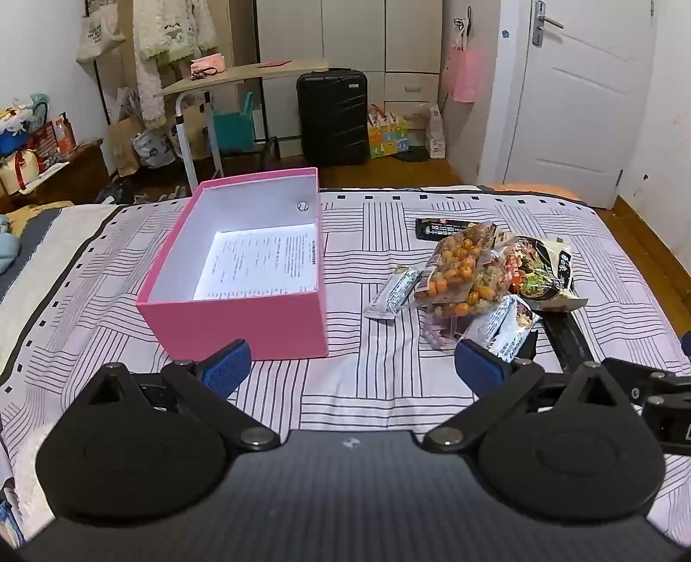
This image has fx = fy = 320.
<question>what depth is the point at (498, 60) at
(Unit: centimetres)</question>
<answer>104.1cm</answer>
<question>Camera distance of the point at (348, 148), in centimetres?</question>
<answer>167.7cm</answer>
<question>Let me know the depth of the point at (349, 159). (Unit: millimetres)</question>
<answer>1723mm</answer>
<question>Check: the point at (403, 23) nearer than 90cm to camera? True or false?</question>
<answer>False</answer>
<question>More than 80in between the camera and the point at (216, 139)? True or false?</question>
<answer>False</answer>
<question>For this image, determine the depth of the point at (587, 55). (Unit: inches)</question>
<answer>36.6in</answer>
